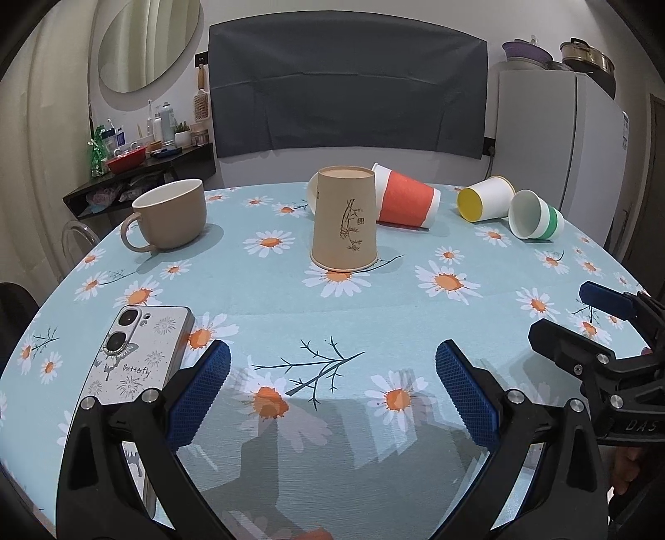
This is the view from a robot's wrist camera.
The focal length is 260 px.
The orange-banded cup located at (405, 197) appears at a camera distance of 288 millimeters.
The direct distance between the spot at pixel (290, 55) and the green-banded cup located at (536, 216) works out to 944 millimeters.
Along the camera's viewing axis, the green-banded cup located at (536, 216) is 275 millimeters out.
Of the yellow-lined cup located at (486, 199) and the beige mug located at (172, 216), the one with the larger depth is the yellow-lined cup.
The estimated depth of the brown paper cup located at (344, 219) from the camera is 214 millimeters.
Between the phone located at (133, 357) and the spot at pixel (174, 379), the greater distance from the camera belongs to the phone located at (133, 357).
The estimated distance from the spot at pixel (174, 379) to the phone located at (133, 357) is 102 millimeters.
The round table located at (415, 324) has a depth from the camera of 182 millimeters.
